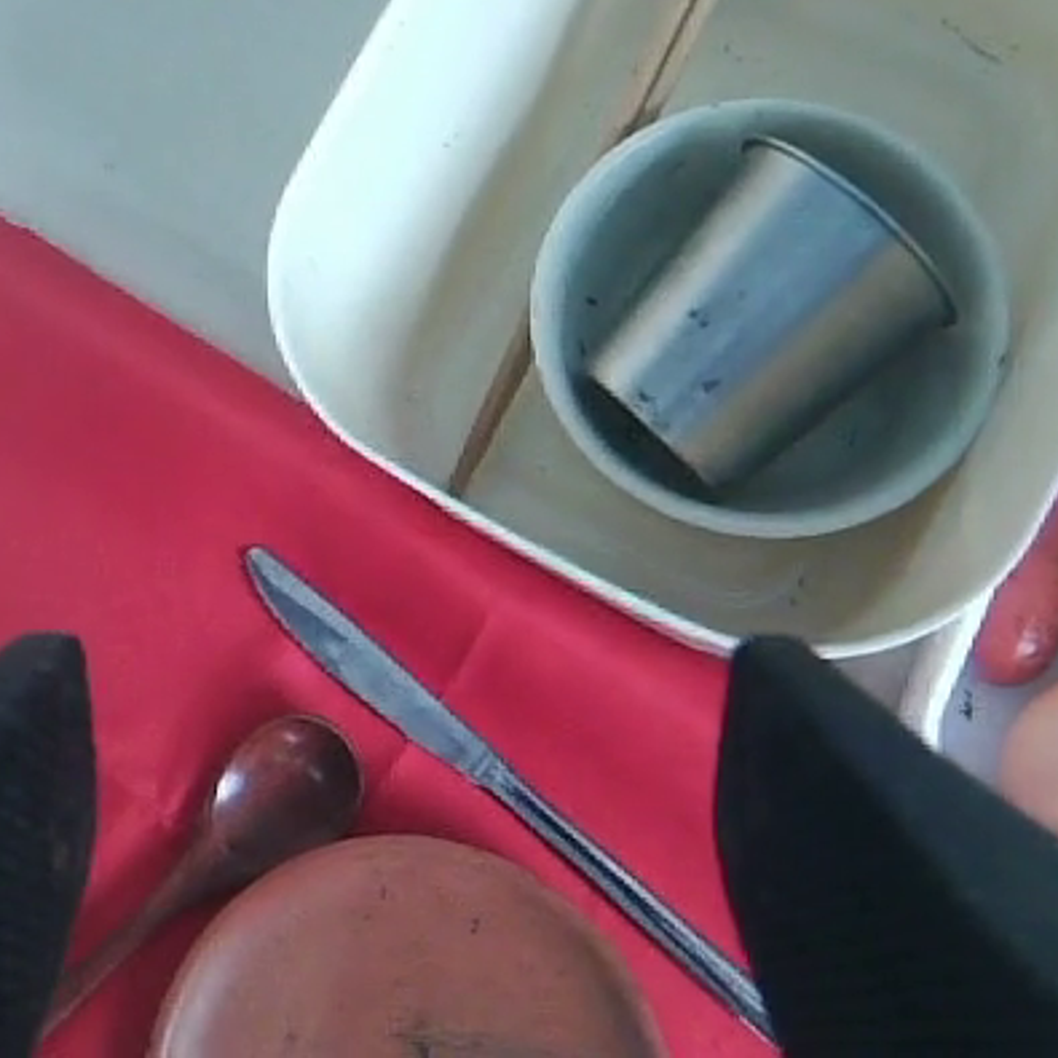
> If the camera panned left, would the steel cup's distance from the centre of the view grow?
Yes.
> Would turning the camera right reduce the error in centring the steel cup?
Yes.
